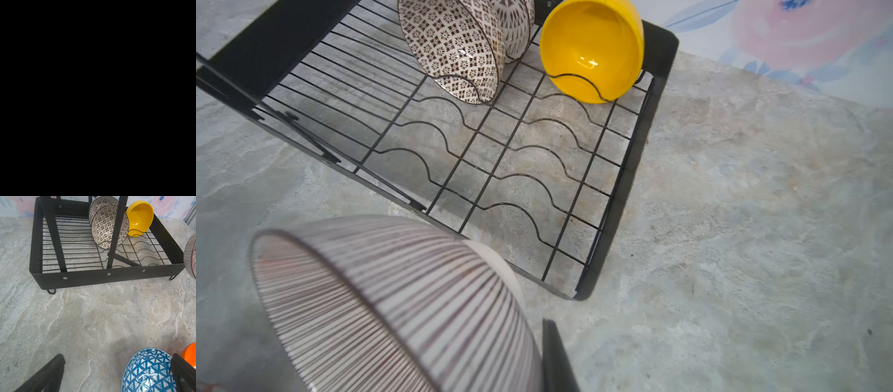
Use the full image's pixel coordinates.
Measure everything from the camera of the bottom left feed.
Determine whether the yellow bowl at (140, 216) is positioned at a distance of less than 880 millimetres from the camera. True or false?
true
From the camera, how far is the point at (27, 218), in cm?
42.7
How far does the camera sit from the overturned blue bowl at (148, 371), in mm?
198
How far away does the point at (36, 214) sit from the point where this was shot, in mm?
324
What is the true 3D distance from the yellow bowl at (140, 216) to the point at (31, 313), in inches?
17.9
